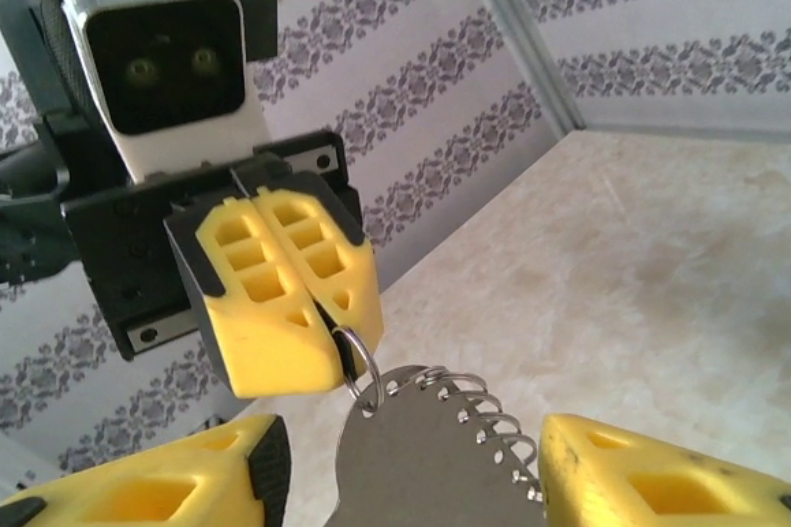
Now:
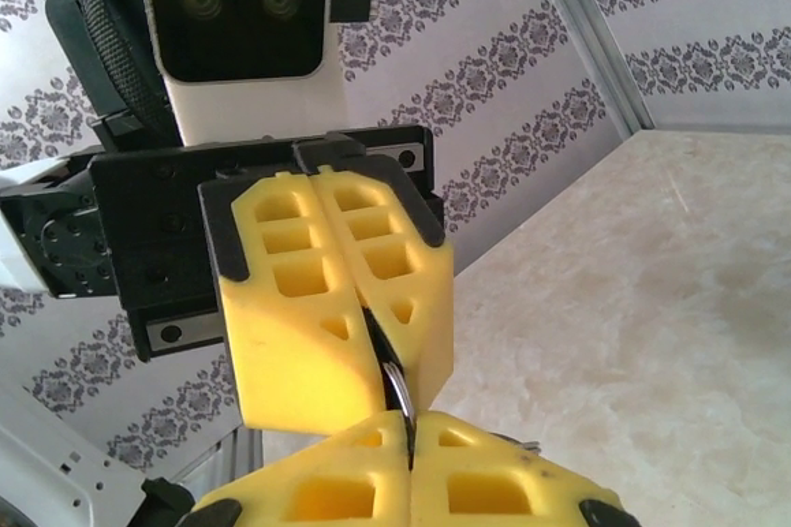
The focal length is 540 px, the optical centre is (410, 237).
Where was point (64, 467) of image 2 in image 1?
[20, 485]
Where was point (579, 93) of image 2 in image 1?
[516, 96]
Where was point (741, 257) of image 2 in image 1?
[657, 254]
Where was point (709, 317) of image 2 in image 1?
[629, 310]
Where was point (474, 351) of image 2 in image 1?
[421, 348]
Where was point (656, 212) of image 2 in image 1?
[586, 211]
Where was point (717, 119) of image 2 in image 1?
[641, 121]
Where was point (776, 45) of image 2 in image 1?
[688, 57]
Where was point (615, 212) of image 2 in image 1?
[549, 211]
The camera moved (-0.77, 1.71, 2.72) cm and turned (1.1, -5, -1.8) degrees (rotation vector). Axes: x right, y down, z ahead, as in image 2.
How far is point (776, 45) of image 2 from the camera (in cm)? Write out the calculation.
Same point in image 1: (688, 57)
Lens distortion: small
Without the rotation = (688, 57) rotated by (-1.1, 5, 1.8) degrees = (754, 69)
Shift in y = 69 - 45 = 24 px
Pixels from centre = 69 - 237 = -168 px
Depth = (focal length * move down - pixels from centre * move ahead) / shift = (540 * 1.71 - (-168) * 2.72) / 24 = (923.4 - (-456.96)) / 24 = 1380.36 / 24 = 57.5 cm
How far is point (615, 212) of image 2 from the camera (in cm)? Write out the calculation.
Same point in image 1: (549, 211)
Lens distortion: small
Without the rotation = (549, 211) rotated by (-1.1, 5, 1.8) degrees = (601, 226)
Shift in x = 601 - 615 = -14 px
Pixels from centre = 601 - 410 = 191 px
Depth = (focal length * move right - pixels from centre * move ahead) / shift = (540 * (-0.77) - 191 * 2.72) / (-14) = (-415.8 - 519.52) / (-14) = -935.32 / (-14) = 66.8 cm
